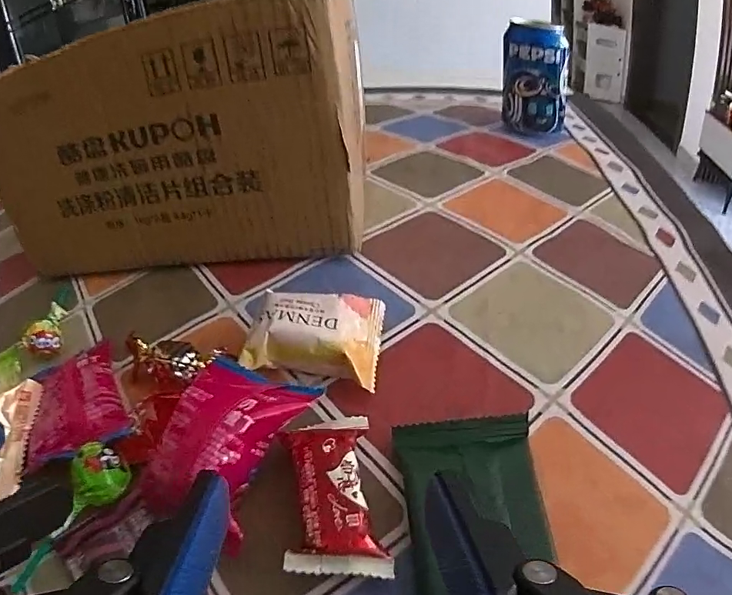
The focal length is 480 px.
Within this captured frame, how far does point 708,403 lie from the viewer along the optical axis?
0.583ft

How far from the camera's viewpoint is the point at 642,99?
9.170 feet

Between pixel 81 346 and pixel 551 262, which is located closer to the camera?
pixel 81 346

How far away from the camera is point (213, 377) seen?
17.4 centimetres

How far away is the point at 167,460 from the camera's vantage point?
0.146 m

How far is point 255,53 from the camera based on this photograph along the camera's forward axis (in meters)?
0.195

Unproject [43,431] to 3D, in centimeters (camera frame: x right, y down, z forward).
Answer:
(-14.1, 5.6, 16.7)

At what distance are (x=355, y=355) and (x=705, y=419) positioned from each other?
165mm

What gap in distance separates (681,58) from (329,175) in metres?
3.067

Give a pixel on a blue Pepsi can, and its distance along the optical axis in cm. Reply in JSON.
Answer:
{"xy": [535, 73], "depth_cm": 38.2}

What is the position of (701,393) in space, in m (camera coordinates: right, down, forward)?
(0.162, 0.040, 0.182)

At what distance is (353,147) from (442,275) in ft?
0.276

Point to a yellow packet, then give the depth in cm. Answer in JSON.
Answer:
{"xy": [315, 335], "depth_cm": 19.2}

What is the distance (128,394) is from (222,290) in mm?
83

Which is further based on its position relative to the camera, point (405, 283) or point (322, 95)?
point (405, 283)

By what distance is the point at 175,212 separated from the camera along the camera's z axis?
0.827ft

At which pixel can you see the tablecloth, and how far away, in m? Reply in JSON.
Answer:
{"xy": [589, 315], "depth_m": 0.228}

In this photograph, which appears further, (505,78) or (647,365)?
(505,78)

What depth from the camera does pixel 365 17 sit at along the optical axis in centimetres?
124.4

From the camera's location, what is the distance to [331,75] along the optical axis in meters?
0.205

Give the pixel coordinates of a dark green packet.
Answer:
(473, 477)

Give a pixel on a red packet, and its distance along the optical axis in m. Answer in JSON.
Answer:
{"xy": [335, 500], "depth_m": 0.141}
